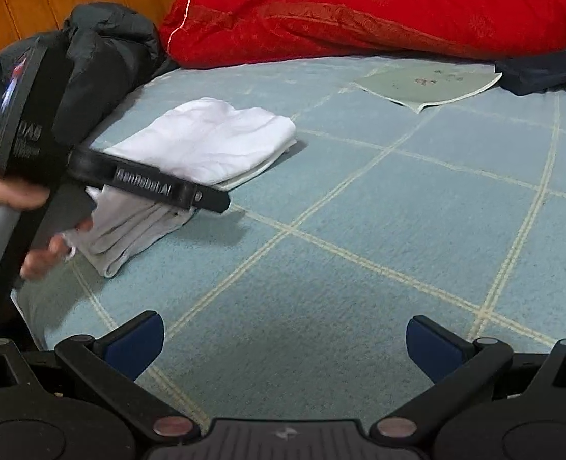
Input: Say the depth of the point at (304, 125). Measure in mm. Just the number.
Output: 457
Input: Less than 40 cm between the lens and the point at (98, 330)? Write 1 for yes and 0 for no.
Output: 1
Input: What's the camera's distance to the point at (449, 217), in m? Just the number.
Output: 0.274
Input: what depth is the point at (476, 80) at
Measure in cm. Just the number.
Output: 49.8
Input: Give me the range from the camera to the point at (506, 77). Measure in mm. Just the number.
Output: 465
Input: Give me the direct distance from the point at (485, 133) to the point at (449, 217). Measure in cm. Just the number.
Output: 16.7
